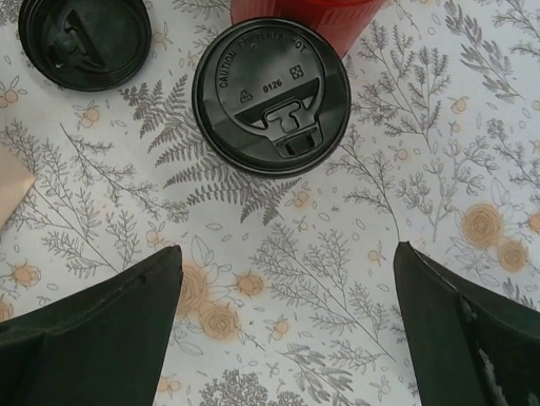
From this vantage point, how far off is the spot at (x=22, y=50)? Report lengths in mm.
~324 mm.

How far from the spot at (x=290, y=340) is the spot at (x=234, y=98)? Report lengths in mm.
~211 mm.

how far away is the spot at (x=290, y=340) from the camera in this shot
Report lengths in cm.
~34.4 cm.

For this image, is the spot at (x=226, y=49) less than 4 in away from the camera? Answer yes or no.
No.

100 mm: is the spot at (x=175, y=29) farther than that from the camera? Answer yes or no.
Yes.

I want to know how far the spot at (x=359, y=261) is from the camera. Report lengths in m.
~0.347 m.

